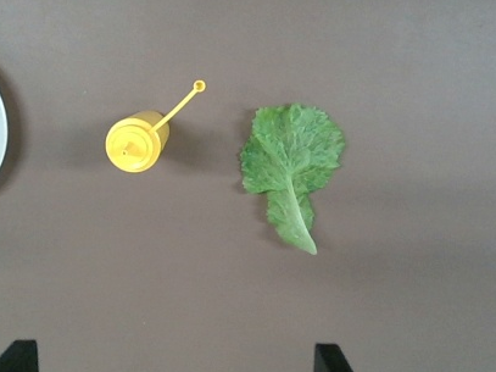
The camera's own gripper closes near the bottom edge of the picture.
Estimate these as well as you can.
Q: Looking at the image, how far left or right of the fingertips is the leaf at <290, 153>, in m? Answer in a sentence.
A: With respect to the gripper tips, the lateral displacement of the leaf at <290, 153> is 0.104m right.
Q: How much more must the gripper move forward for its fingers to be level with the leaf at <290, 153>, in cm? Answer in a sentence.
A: Measured along the approach axis, the fingertips are short of the leaf at <290, 153> by 37.7cm.
